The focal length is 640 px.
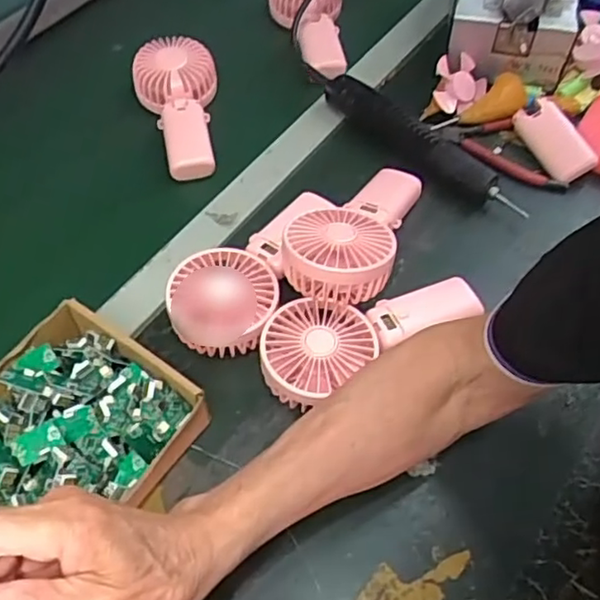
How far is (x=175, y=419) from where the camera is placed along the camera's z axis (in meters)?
0.451

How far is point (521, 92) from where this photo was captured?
64.4 centimetres

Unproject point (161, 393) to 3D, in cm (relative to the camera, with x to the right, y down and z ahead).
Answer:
(-9.9, 6.7, 45.7)

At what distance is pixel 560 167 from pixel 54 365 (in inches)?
19.24

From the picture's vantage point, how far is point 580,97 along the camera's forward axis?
67.2 centimetres

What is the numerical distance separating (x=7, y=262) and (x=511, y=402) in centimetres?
68.0

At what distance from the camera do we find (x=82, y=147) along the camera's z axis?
811 millimetres

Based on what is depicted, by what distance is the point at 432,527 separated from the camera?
443 mm

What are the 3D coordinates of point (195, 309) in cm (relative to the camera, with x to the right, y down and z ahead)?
(-7.9, 0.7, 48.0)

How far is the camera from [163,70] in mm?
655

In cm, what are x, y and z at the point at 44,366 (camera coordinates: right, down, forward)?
(-18.5, 4.8, 46.1)

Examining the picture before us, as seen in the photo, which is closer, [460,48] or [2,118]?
[460,48]

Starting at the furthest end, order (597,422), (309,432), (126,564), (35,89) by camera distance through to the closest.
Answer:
(35,89)
(597,422)
(309,432)
(126,564)

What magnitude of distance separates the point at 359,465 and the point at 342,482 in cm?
1.5

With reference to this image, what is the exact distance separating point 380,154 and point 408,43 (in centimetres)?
18.3

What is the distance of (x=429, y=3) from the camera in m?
0.742

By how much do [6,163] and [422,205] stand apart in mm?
524

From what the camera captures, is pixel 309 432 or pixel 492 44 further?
pixel 492 44

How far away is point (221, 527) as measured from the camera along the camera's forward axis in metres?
0.339

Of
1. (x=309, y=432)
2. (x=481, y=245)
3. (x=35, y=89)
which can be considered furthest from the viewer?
(x=35, y=89)

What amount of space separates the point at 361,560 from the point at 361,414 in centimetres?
11.3

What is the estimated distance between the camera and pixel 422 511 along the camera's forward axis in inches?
17.66

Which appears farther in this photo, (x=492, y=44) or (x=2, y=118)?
(x=2, y=118)
